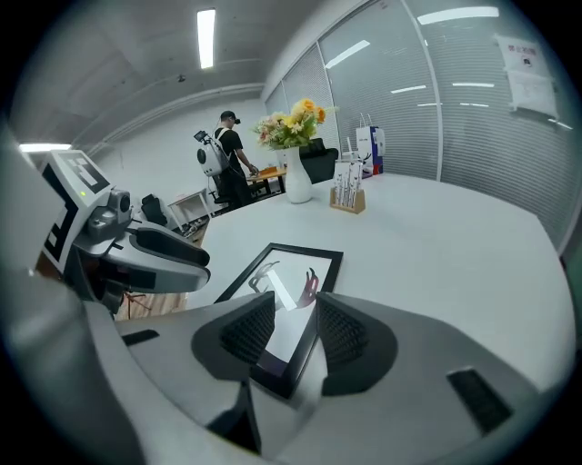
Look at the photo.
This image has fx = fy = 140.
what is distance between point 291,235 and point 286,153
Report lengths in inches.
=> ~11.7 inches
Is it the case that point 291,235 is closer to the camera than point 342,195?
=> yes
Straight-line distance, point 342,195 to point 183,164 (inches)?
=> ~148.7 inches
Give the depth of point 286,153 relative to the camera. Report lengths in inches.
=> ~17.2 inches
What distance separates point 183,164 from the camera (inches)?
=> ~100.8 inches
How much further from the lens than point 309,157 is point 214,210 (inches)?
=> ~74.9 inches
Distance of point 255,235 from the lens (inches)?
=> ~14.1 inches
